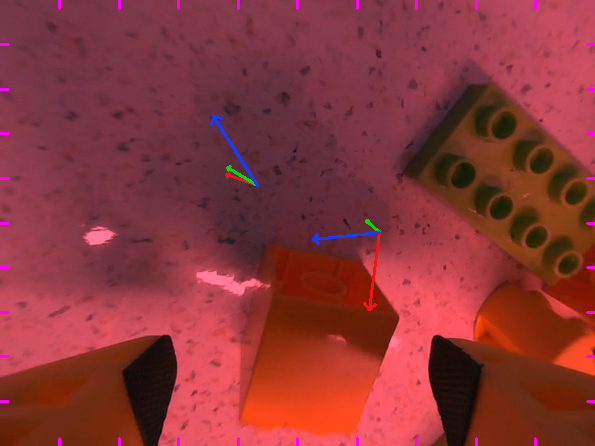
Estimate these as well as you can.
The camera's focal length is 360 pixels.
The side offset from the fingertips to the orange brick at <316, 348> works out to 0.3 centimeters to the right.
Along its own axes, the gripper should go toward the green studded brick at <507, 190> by 5.9 centimeters to the right and 3.4 centimeters up.
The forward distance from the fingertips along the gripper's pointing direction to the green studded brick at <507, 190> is 3.0 centimeters.
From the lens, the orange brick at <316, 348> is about 8.6 centimeters away.
